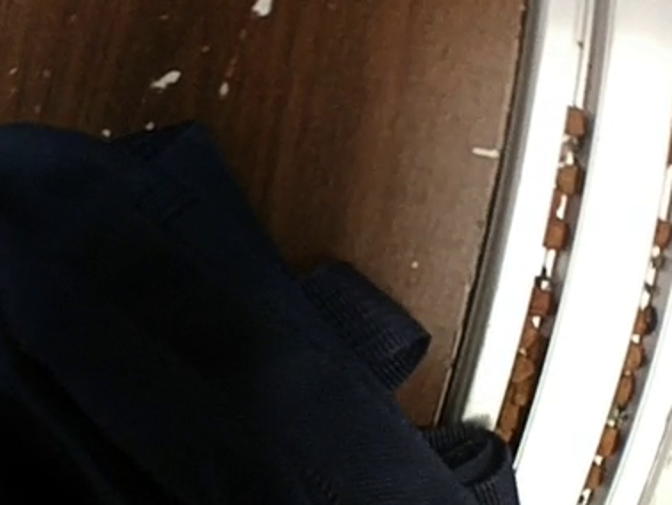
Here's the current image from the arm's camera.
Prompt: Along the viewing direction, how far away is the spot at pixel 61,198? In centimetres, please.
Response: 11.5 cm.

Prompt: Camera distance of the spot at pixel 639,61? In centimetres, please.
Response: 14.1 cm.

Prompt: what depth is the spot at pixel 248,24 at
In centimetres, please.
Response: 15.0 cm.

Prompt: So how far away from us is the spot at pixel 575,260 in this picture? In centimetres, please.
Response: 14.5 cm.

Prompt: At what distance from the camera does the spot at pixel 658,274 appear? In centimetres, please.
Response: 14.2 cm.

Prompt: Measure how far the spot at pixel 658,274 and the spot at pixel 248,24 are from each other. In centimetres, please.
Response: 12.6 cm.

